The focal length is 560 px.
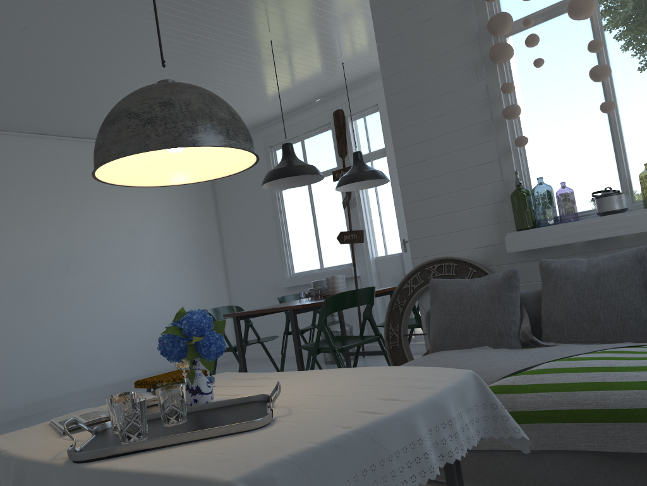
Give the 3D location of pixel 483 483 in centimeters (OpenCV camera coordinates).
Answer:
(74, 107, 261)

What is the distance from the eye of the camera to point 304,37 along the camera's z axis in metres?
5.93

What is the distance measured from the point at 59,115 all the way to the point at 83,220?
5.10ft

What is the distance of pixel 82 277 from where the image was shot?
7838 millimetres

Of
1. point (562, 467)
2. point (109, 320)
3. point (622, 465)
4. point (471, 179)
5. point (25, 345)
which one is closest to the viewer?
point (622, 465)

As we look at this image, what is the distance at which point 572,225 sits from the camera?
3.53 meters

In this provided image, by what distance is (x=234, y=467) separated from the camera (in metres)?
1.26

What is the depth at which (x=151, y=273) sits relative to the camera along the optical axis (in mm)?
8650

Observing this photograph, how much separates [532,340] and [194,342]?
2207 millimetres

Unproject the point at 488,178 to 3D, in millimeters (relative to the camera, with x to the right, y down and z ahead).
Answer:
(1188, -541, 4044)

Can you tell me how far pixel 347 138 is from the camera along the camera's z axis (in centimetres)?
780

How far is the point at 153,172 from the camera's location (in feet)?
7.59

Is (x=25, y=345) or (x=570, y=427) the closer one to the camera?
(x=570, y=427)

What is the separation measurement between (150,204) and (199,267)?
1.30 metres

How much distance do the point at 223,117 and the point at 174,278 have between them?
7366mm

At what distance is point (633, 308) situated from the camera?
9.67ft

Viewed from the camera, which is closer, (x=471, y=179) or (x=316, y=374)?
(x=316, y=374)

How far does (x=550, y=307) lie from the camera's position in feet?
10.7

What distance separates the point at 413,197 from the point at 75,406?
532 cm

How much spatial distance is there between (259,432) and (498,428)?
0.87m

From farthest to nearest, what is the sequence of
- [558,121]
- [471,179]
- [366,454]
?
[471,179]
[558,121]
[366,454]

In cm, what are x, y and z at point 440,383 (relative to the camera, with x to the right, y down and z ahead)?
(39, 43, 185)

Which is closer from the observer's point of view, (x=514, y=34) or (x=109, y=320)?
(x=514, y=34)
